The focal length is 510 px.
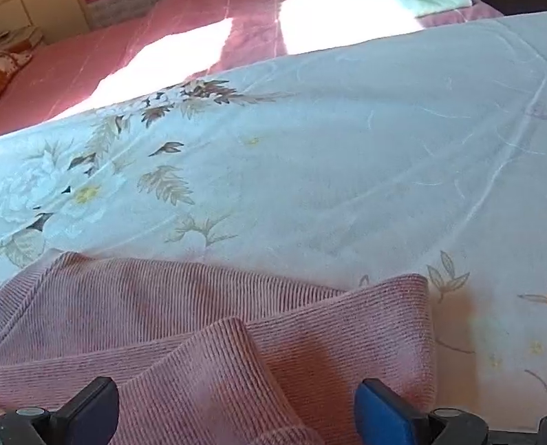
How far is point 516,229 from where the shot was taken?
0.704 ft

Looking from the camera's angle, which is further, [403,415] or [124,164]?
[124,164]

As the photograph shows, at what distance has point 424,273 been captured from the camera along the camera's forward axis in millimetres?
209

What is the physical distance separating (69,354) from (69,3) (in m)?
2.468

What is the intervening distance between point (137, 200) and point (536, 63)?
0.939 ft

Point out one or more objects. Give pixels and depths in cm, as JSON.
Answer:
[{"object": "floral quilted bed", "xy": [513, 173], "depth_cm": 24.2}]

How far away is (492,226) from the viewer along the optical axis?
0.220 m

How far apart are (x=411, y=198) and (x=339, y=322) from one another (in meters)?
0.088

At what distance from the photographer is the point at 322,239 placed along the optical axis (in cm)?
23.9

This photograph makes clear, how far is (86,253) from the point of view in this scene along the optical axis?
27.5 cm

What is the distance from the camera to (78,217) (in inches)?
12.01

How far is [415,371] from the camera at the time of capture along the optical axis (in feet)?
0.537

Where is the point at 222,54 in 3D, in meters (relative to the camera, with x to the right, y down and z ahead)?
(-0.112, -0.387, 1.134)

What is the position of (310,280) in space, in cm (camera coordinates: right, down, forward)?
(1.6, 2.5, 22.0)

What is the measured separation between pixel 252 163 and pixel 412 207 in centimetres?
10.1

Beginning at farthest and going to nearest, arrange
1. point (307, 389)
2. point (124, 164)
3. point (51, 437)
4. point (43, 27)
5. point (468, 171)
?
point (43, 27), point (124, 164), point (468, 171), point (307, 389), point (51, 437)

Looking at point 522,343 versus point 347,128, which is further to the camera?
point 347,128

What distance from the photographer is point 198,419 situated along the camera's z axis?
0.469ft
